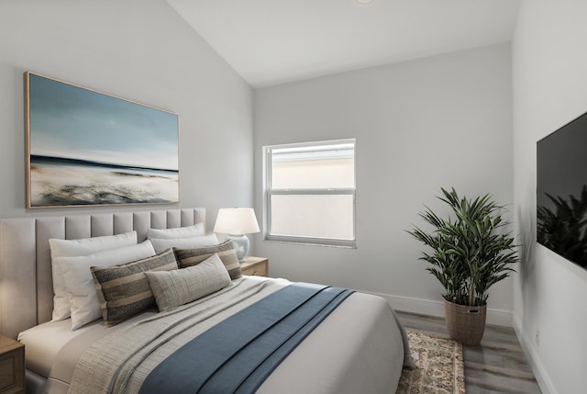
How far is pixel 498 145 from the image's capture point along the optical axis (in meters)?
3.24

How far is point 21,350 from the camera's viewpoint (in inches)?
66.3

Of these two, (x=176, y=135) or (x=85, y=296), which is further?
(x=176, y=135)

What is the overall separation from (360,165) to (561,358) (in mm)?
2439

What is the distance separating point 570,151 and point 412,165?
204cm

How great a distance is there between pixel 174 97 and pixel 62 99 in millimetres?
1064

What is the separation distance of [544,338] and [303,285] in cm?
165

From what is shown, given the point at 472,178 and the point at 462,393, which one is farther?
the point at 472,178

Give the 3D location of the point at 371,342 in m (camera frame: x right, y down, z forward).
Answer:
(0.43, 0.81, 1.87)

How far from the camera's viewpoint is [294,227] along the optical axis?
434cm

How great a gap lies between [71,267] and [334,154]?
2.92 metres

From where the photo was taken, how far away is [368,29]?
3.21 metres

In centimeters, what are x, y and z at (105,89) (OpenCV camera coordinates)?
(-146, -84, 262)

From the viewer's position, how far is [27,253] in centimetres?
204

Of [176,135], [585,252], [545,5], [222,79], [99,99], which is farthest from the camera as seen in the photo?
[222,79]

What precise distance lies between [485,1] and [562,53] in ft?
4.05

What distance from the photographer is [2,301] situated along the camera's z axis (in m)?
1.96

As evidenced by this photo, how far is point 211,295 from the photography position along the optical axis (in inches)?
93.5

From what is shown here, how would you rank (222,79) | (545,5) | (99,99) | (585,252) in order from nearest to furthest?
(585,252), (545,5), (99,99), (222,79)

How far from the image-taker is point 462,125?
337cm

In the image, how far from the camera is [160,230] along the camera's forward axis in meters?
2.85

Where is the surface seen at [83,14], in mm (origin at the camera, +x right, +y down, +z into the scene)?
(-1535, -1337, 2463)

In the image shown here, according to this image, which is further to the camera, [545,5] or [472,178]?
[472,178]
